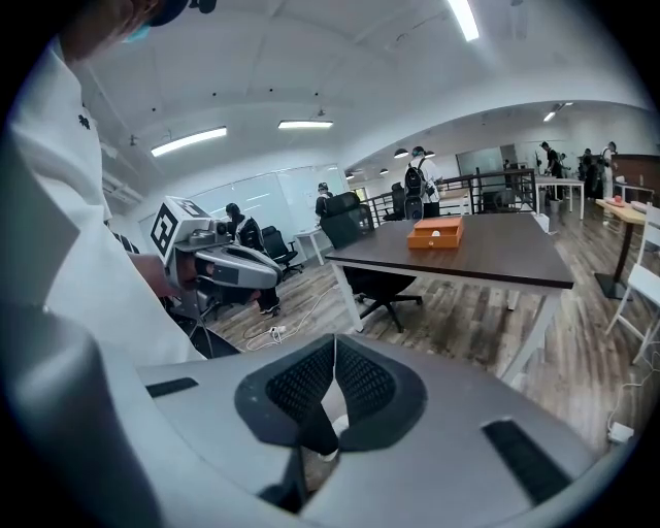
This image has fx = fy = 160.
Q: How far is the point at column 227, row 186 from me, looking through this camera? Give it in feet.
A: 9.7 feet.
Q: What's farther from the viewpoint: the point at column 211, row 162 or the point at column 415, row 331?
A: The point at column 211, row 162.
Q: Estimate depth: the point at column 302, row 156. Give it in feet.
A: 12.7 feet.
